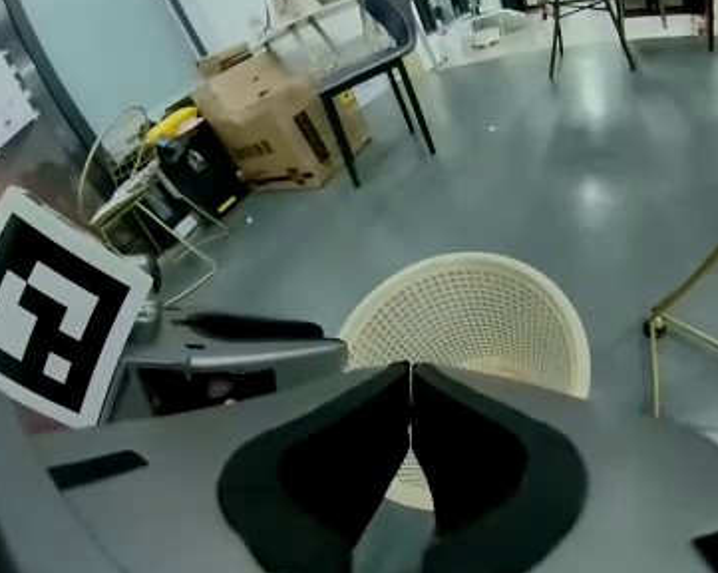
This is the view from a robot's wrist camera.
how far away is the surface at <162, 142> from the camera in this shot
1365 mm

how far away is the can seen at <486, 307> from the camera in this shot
389 mm

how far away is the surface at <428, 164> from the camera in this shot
1101 mm

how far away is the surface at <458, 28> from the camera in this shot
3091 mm

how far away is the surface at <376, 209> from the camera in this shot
1063 mm

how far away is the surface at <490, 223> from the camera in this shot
756 mm

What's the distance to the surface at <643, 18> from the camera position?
893 mm

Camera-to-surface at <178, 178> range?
1517 mm

